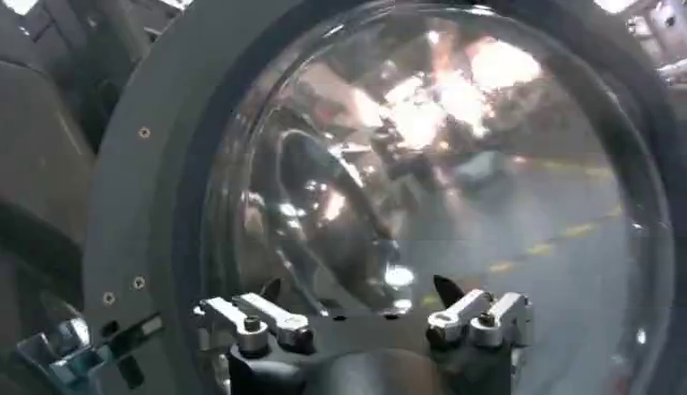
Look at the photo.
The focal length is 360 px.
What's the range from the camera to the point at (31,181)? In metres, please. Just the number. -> 0.272
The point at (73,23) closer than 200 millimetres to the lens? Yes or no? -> No
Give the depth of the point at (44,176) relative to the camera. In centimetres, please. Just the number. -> 28.0
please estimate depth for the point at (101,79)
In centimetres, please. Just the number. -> 42.7
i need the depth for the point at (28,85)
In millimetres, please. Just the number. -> 302
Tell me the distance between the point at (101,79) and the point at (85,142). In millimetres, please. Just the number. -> 150
